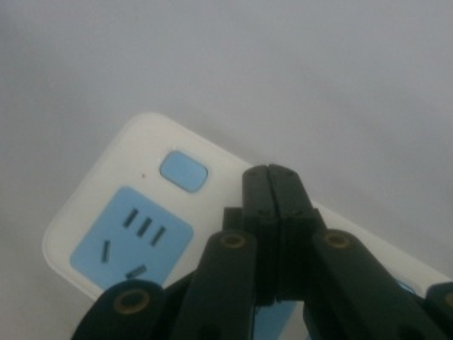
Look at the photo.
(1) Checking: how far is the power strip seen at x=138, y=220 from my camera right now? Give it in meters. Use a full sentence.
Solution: The power strip seen at x=138, y=220 lies at roughly 0.113 meters from the camera.
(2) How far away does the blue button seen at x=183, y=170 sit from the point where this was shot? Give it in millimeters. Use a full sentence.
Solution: The blue button seen at x=183, y=170 is at a depth of 118 millimeters.
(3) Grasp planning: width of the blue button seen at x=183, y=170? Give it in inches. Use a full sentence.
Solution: Measured across, the blue button seen at x=183, y=170 comes to 0.4 inches.
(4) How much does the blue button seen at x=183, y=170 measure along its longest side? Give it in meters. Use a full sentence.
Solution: Measured along its longest side, the blue button seen at x=183, y=170 is about 0.017 meters.
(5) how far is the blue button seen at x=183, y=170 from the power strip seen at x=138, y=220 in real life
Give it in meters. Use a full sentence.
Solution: As the crow flies, the power strip seen at x=138, y=220 to the blue button seen at x=183, y=170 is 0.025 meters.
